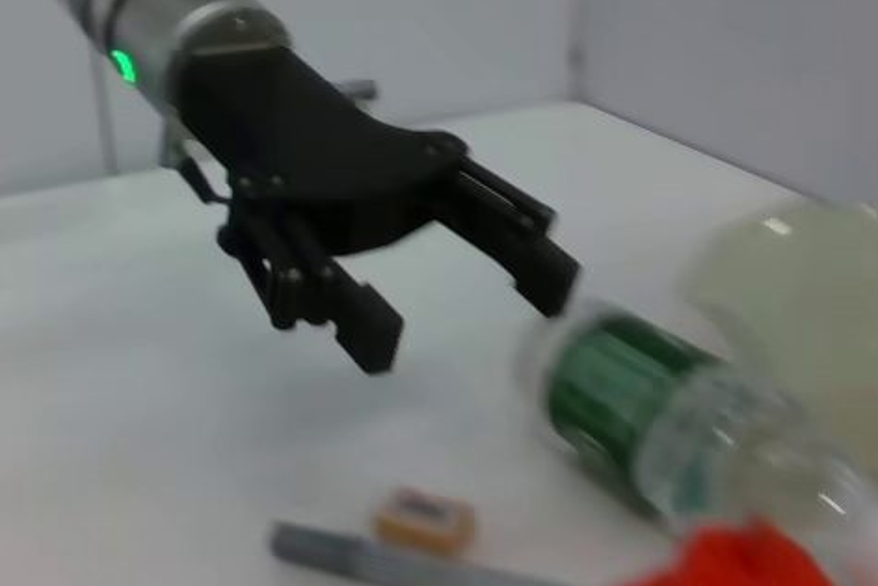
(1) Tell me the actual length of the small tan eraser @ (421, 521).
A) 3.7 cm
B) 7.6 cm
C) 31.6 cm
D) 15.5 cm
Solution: A
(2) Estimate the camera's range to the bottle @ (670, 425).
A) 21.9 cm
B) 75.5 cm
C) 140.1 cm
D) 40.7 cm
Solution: D
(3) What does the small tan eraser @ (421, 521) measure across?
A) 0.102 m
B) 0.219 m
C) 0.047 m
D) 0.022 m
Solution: D
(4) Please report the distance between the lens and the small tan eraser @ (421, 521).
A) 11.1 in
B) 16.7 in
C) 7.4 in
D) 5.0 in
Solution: B
